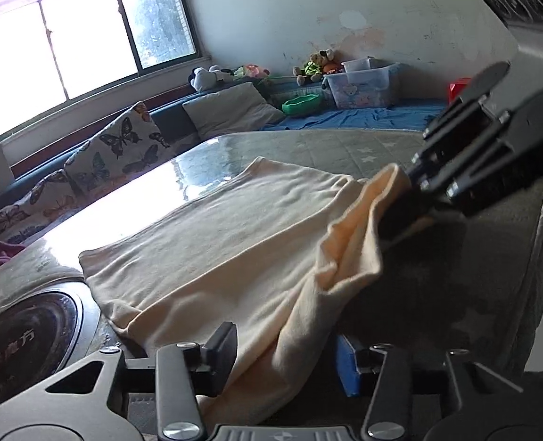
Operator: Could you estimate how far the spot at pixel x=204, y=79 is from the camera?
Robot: Estimated at 236.4 cm.
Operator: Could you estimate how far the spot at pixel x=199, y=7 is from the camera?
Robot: Estimated at 279.9 cm.
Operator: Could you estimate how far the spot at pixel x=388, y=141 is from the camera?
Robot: Estimated at 47.9 cm.
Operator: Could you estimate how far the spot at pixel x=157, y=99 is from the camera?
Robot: Estimated at 248.7 cm.
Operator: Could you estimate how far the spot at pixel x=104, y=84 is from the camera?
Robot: Estimated at 255.1 cm.
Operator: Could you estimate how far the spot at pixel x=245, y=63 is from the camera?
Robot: Estimated at 283.8 cm.
